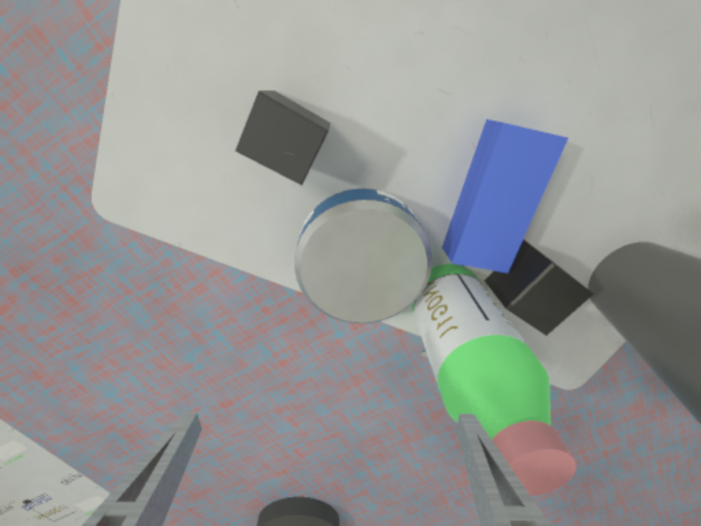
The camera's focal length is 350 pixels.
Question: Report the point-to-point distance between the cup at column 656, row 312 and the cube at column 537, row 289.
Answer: 63 mm

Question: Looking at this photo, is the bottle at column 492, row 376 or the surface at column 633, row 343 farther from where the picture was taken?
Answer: The surface at column 633, row 343

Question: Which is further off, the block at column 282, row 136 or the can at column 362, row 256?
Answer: The can

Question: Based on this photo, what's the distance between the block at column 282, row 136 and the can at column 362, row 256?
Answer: 81 mm

